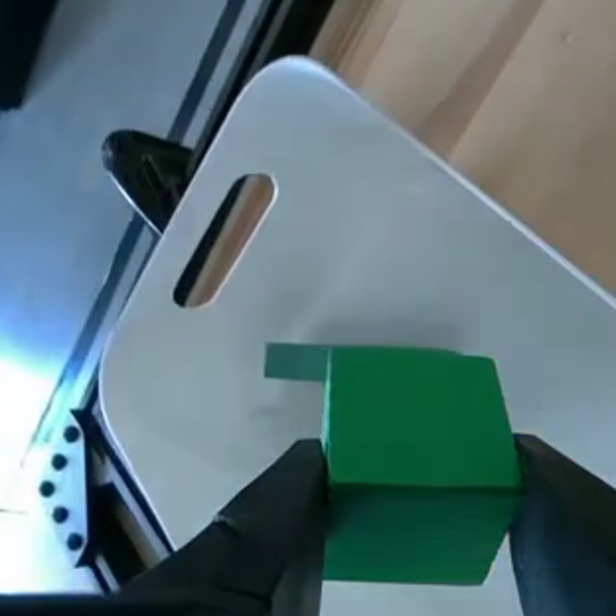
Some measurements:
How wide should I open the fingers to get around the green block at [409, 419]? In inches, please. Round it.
1 inch
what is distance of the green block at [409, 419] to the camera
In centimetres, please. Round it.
10 centimetres
